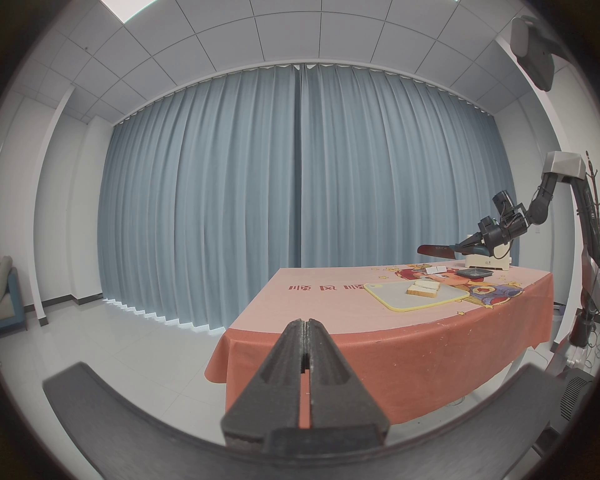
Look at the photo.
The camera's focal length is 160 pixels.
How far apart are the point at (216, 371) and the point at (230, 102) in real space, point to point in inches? 65.5 inches.
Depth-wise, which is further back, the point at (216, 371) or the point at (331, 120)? The point at (331, 120).
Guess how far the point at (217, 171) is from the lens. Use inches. 42.8 inches.
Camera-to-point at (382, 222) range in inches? 42.1 inches.
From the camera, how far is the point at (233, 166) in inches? 43.4 inches.
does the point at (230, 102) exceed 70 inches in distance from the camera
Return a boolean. False
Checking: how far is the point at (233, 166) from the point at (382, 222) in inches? 45.6 inches.
